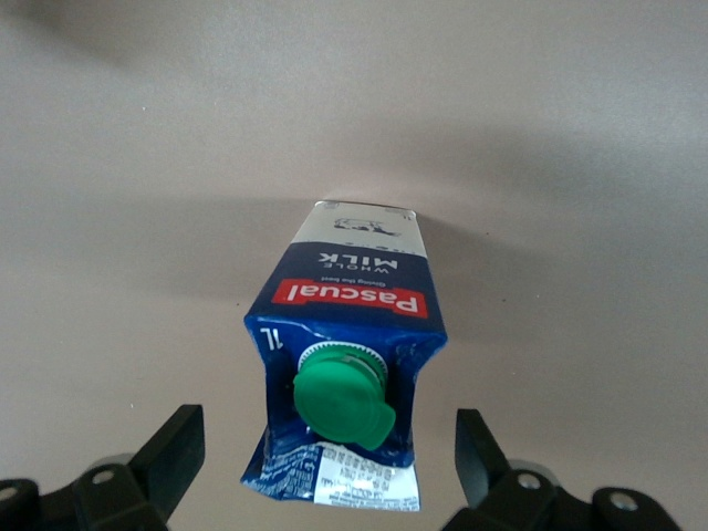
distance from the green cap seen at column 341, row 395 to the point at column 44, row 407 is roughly 401 mm
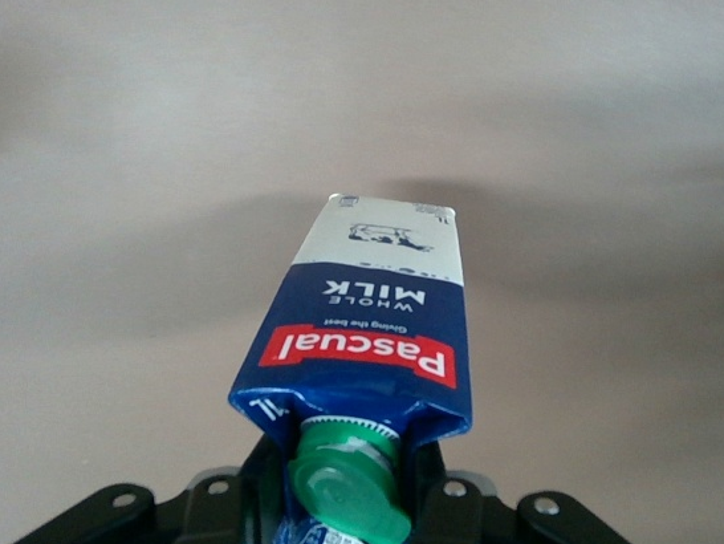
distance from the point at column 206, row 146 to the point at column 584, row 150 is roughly 291 mm
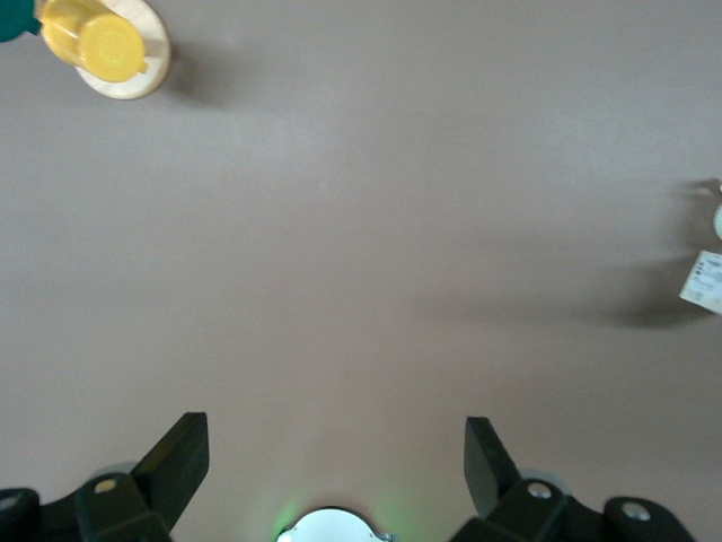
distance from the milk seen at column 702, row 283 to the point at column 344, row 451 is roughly 564 mm
